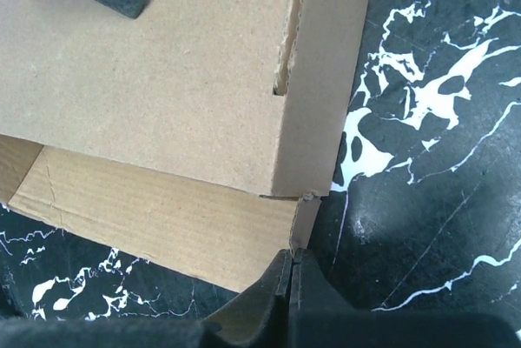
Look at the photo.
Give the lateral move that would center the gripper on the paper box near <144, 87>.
left 5.1cm
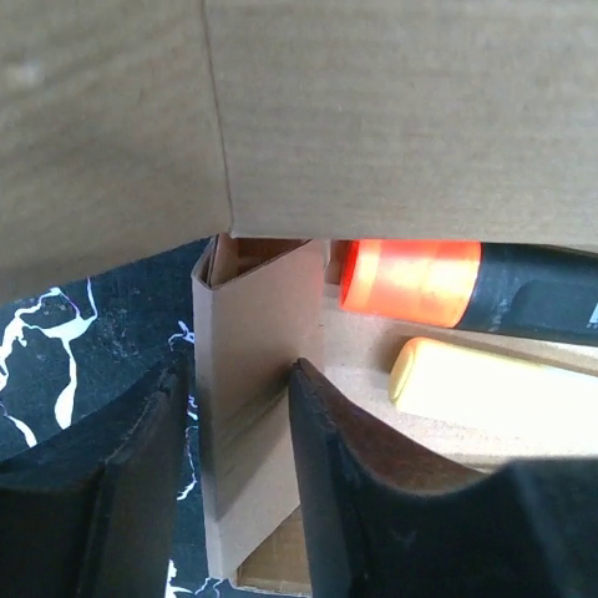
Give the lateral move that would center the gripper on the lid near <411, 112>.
right 2.7cm
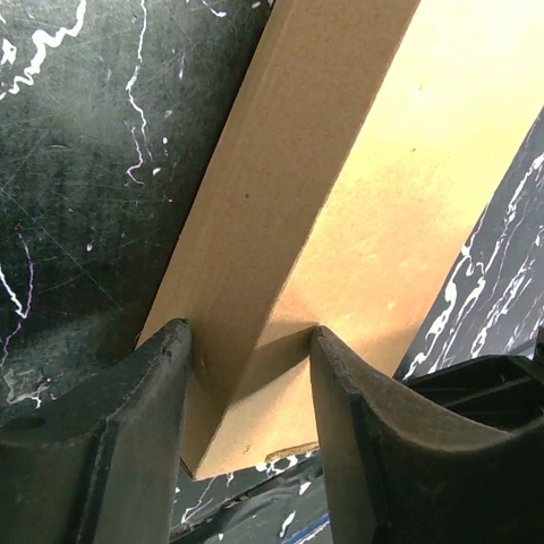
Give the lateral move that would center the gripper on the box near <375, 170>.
right 3.3cm
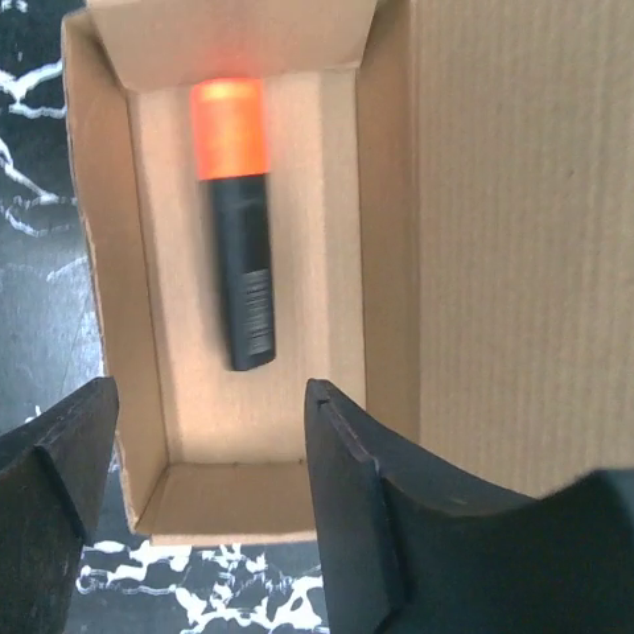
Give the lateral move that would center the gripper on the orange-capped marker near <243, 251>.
right 1.1cm
